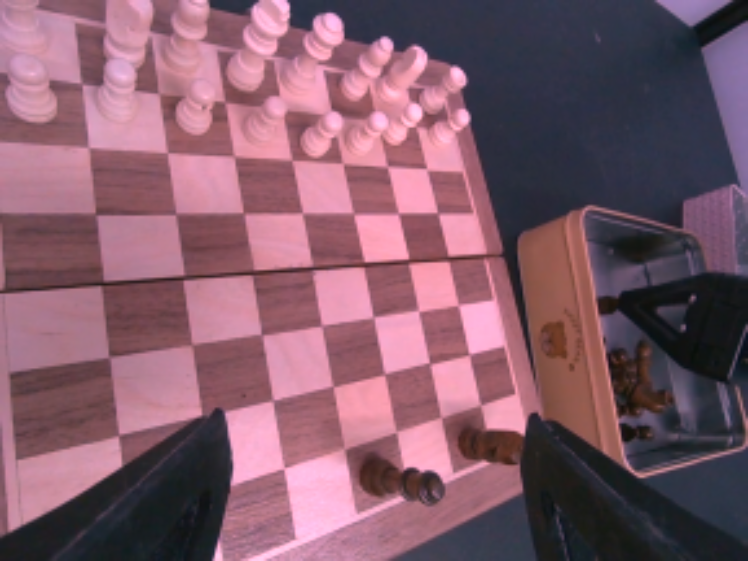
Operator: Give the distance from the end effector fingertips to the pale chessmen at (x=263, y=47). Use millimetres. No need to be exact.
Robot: 190mm
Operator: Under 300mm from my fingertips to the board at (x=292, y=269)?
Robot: yes
